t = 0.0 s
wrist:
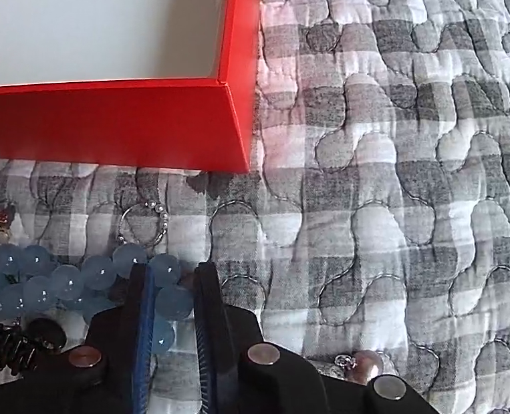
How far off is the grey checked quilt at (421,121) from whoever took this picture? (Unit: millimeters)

142mm

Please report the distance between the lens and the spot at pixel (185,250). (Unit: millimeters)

136mm

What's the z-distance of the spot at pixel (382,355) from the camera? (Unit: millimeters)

123mm

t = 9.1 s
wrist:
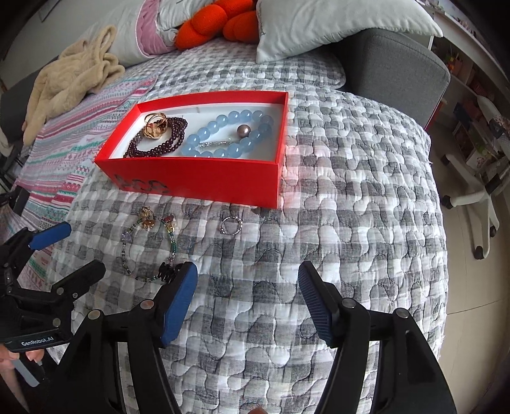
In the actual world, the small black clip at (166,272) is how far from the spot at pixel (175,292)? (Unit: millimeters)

54mm

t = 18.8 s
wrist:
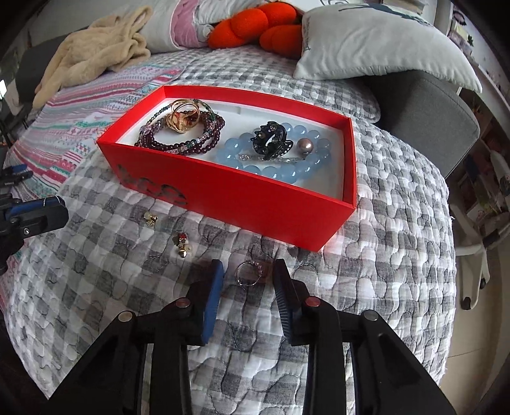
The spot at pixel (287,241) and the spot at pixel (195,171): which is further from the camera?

The spot at pixel (287,241)

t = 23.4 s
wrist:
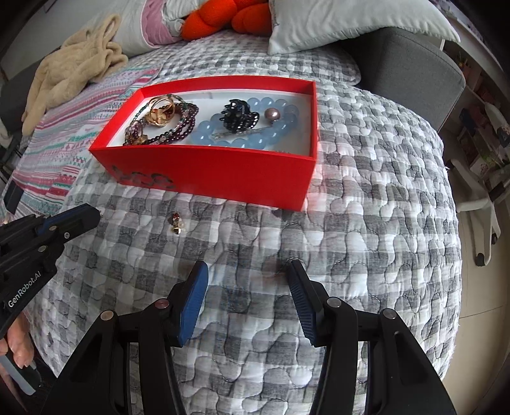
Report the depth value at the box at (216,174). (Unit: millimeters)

122mm

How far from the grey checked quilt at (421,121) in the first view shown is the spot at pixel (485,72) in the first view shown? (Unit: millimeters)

43mm

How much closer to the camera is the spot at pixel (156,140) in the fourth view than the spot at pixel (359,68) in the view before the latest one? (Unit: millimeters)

116mm

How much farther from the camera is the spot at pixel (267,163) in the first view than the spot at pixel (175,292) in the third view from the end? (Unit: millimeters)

60mm

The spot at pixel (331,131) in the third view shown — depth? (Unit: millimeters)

135mm

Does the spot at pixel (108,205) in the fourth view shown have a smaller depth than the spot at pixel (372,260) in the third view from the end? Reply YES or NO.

NO

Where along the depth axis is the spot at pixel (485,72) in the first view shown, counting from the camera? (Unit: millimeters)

146mm

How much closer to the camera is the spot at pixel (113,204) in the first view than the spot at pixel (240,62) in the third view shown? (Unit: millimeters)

241mm

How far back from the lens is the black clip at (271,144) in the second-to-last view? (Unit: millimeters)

113mm

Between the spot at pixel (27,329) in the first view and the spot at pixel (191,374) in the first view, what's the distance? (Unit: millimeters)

63mm

